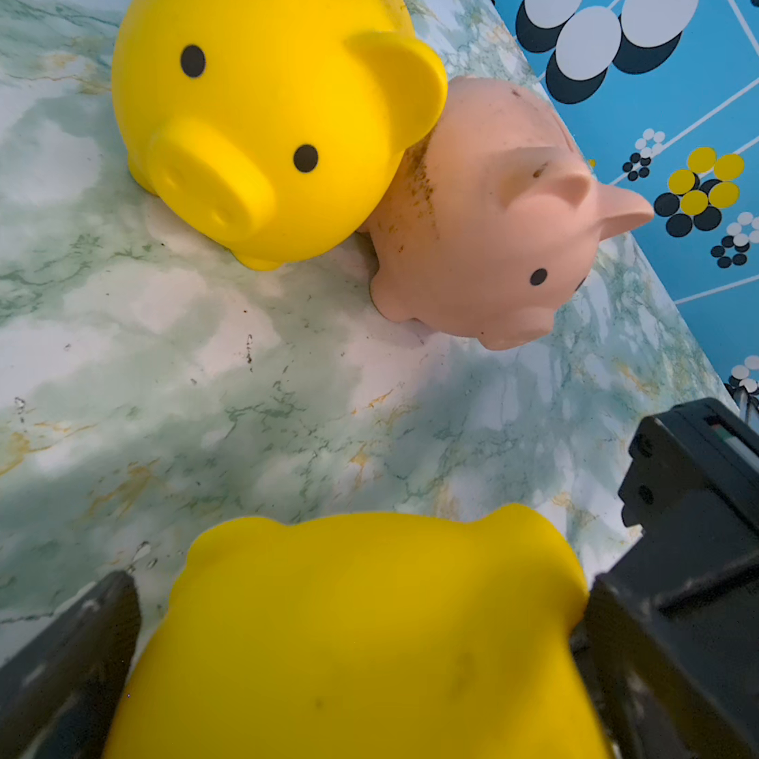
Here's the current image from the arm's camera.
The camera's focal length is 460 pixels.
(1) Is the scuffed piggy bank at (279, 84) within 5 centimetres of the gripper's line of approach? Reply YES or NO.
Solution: NO
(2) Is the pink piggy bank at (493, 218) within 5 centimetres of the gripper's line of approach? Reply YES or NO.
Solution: NO
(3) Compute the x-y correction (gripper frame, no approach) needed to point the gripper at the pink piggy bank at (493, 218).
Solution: 54 millimetres right, 47 millimetres up
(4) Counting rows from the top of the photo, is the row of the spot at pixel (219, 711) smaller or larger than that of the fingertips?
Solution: larger
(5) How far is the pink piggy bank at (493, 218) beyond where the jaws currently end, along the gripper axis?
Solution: approx. 116 millimetres
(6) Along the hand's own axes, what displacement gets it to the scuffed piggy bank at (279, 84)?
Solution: 20 millimetres left, 89 millimetres up, 77 millimetres forward
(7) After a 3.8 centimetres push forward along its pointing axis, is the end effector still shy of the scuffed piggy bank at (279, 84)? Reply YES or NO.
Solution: YES
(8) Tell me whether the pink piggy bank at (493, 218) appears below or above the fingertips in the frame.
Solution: above
